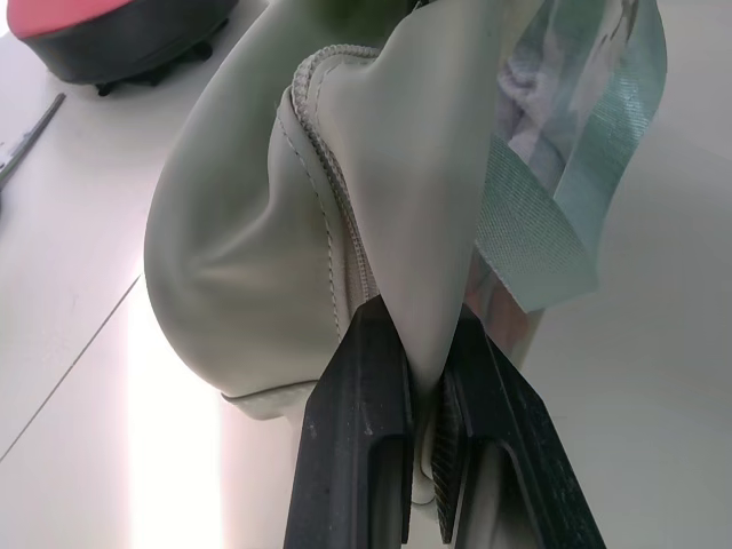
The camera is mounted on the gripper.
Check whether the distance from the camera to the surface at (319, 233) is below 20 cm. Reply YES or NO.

YES

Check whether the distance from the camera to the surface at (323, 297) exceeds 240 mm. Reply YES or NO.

NO

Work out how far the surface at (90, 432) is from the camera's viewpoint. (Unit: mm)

232 mm

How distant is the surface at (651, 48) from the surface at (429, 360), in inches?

6.6 in

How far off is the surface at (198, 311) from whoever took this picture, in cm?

10.9 cm

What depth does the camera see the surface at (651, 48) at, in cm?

16.5 cm

